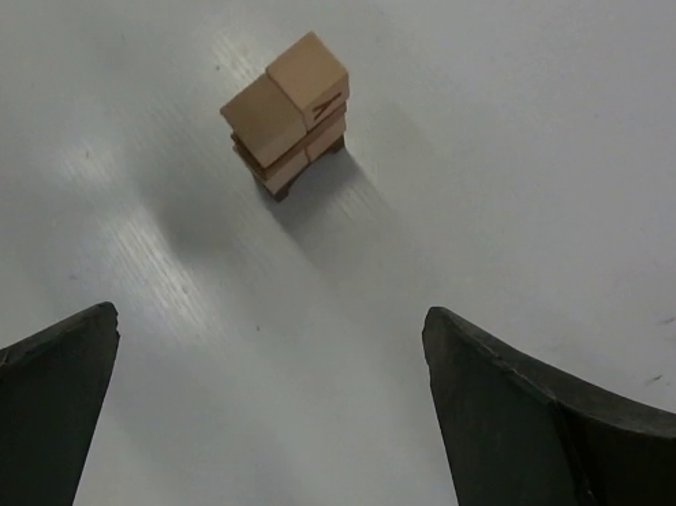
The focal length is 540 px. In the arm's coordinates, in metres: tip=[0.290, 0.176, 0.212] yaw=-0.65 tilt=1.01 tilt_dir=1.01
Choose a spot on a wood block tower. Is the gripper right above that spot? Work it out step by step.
Wood block tower: pixel (287, 119)
Spot straight below the gripper: (327, 319)
Offset right in the picture ≈ -0.010 m
Offset up in the picture ≈ 0.096 m
Picture right, in the arm's axes = (cos(yaw), sin(yaw)) = (cos(-0.65), sin(-0.65)) = (0.796, -0.605)
Picture up, in the arm's axes = (-sin(yaw), cos(yaw)) = (0.605, 0.796)
Move = offset right × picture right + offset up × picture up = -0.010 × (0.796, -0.605) + 0.096 × (0.605, 0.796) = (0.050, 0.082) m
Goal = tip + move = (0.290, 0.176) + (0.050, 0.082) = (0.340, 0.258) m
Length of the move = √(0.050² + 0.082²) = 0.096 m
Lined up (within 0.02 m)? 0.096 ≥ 0.02, so no
